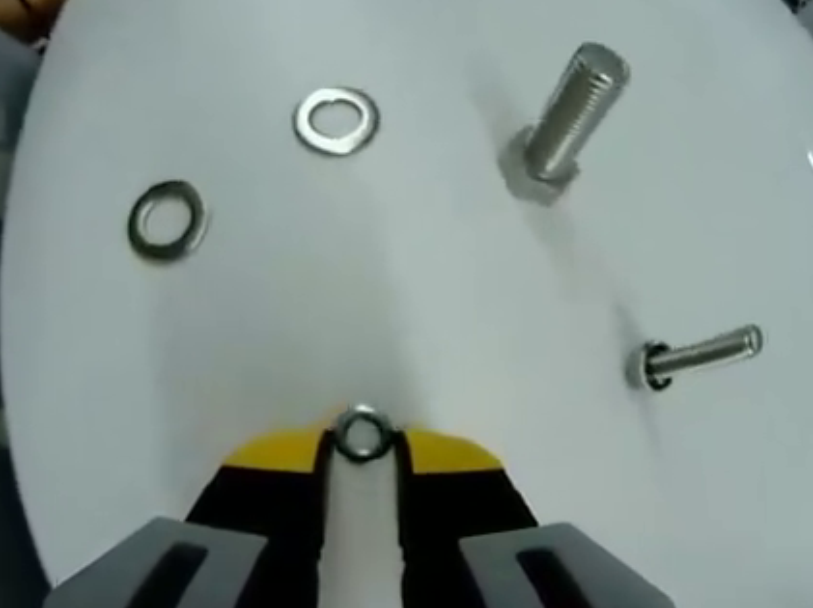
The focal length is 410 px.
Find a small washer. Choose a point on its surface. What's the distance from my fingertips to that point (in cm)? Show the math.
Where the fingertips would meet: at (360, 439), depth ≈ 12.5 cm
Small washer: at (319, 141), depth ≈ 16.3 cm
Ahead = object depth - fingertip depth = 16.3 - 12.5 = 3.8 cm
Right of the fingertips ≈ -1.6 cm
Down from the fingertips ≈ -10.7 cm
Total distance = √(ahead² + right² + down²) = √(3.8² + (-1.6)² + (-10.7)²) = 11.5 cm
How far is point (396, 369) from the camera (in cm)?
13.1
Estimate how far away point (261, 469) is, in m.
0.078
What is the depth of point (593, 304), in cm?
13.7
